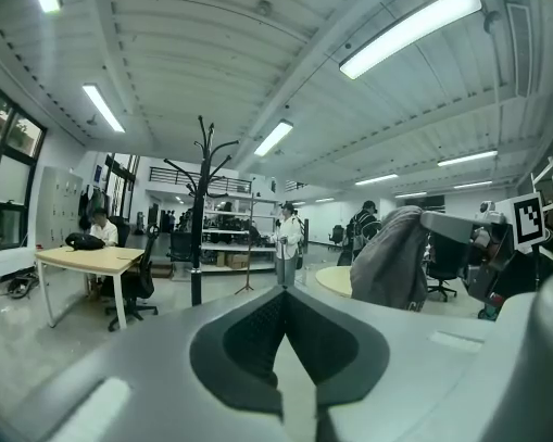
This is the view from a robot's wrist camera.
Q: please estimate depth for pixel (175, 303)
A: Roughly 210.5 cm.
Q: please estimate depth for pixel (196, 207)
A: Roughly 76.0 cm.
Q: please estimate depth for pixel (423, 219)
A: Roughly 18.7 cm.
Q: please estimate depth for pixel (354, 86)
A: Roughly 145.2 cm.
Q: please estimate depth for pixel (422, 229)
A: Roughly 19.6 cm.
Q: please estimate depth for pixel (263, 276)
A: Roughly 368.4 cm.
